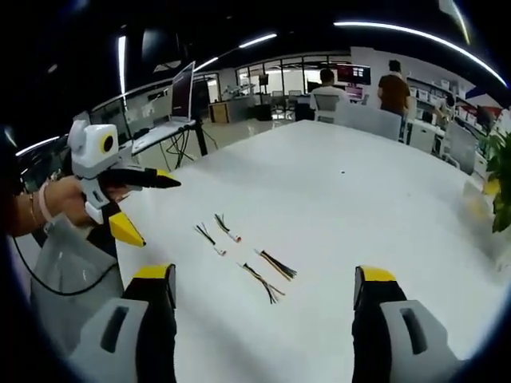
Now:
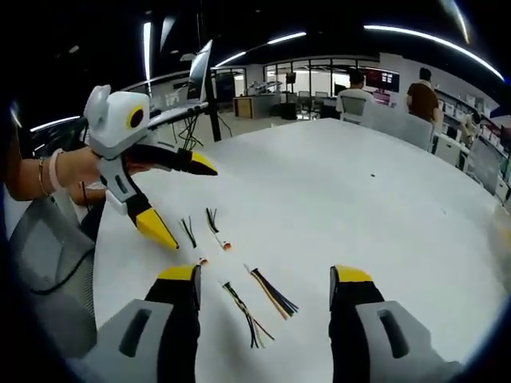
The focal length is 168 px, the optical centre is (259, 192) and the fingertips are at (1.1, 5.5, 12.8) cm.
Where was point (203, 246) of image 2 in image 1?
[220, 242]
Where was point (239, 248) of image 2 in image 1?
[248, 238]
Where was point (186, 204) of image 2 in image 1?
[196, 213]
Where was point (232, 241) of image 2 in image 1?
[241, 235]
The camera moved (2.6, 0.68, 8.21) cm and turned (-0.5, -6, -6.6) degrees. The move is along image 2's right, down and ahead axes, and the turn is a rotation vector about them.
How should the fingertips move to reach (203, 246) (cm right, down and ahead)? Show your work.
Match in image 1: (220, 242)
Lens distortion: small
Corrected for the turn = (220, 242) rotated by (0.5, 6, 6.6) degrees = (233, 236)
Parallax in x = 233 − 203 = 30 px
Pixels from centre = 233 − 259 = -26 px
Depth = (focal length × move right − pixels from centre × move ahead) / parallax = (168 × 2.6 − (-26) × 8.21) / 30 = (436.8 − (-213.46)) / 30 = 650.26 / 30 = 21.7 cm
Right of the camera ≈ -7.9 cm
Down from the camera ≈ 7.6 cm
From the fingertips = (right, down, depth) − fingertips = (-7.9, 7.6, 21.7) − (1.1, 5.5, 12.8) = (-9.0, 2.1, 8.9) cm
Would the fingertips close on that exact spot? no
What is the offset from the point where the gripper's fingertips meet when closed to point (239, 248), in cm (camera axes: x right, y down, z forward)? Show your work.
Match in image 1: (248, 238)
Lens distortion: small
Corrected for the turn = (248, 238) rotated by (0.5, 6, 6.6) degrees = (260, 236)
Parallax in x = 260 − 239 = 21 px
Pixels from centre = 260 − 259 = 1 px
Depth = (focal length × move right − pixels from centre × move ahead) / parallax = (168 × 2.6 − 1 × 8.21) / 21 = (436.8 − 8.21) / 21 = 428.59 / 21 = 20.4 cm
Right of the camera ≈ -2.6 cm
Down from the camera ≈ 7.2 cm
From the fingertips = (right, down, depth) − fingertips = (-2.6, 7.2, 20.4) − (1.1, 5.5, 12.8) = (-3.7, 1.7, 7.6) cm
Would the fingertips close on that exact spot? no
